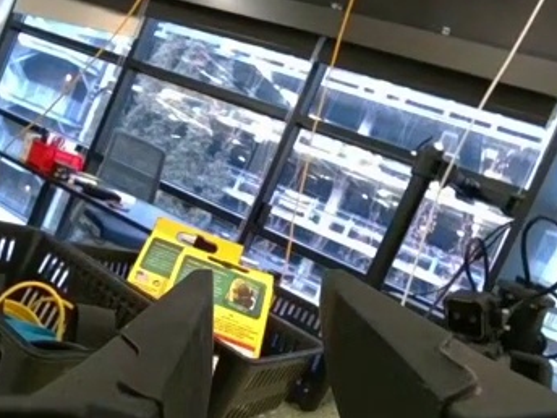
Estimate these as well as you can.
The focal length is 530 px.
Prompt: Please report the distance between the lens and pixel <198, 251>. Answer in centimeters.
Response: 38.3 cm.

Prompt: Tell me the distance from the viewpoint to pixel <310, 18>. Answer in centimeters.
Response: Roughly 349.7 cm from the viewpoint.

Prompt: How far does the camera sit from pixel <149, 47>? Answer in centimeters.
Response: Roughly 413.5 cm from the viewpoint.

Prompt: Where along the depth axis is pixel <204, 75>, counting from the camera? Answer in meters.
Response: The depth is 3.947 m.

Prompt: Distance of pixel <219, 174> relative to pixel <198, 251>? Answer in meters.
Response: 3.458 m or so.

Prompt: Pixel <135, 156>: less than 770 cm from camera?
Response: Yes.

